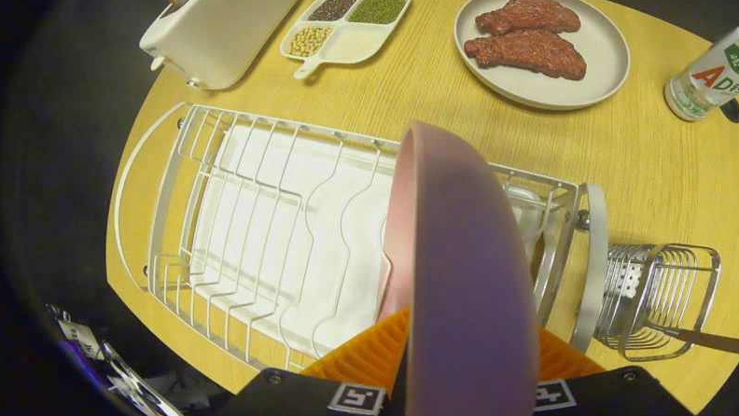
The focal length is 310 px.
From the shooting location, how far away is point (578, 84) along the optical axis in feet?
0.762

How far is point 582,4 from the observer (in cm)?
21.8

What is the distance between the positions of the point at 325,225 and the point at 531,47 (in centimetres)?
29.5

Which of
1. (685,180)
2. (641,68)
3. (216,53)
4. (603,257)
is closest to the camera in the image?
(603,257)

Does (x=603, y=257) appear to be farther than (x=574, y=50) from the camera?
No

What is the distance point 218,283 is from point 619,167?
1.496 feet

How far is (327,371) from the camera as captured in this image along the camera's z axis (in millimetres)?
91

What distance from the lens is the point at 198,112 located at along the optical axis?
0.305 m

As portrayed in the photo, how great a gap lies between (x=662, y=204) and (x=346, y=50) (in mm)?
395

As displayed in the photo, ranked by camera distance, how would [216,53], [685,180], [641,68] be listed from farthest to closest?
[216,53] → [641,68] → [685,180]

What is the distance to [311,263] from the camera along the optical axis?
11.47 inches

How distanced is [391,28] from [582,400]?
0.390 meters

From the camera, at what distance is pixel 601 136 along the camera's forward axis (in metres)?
0.224

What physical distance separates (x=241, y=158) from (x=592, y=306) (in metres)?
0.359

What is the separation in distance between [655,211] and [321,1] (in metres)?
0.529

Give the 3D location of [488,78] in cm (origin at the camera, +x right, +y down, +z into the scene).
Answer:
(10.5, -13.9, 24.5)

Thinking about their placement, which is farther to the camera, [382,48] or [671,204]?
[382,48]

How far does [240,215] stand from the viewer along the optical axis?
325mm

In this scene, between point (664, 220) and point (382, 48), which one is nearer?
point (664, 220)

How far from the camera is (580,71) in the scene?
0.225 m

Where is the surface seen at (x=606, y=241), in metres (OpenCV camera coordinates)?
(0.118, 0.022, 0.121)

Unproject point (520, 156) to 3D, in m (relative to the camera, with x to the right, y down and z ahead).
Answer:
(0.135, -0.054, 0.249)

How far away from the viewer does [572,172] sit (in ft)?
0.757
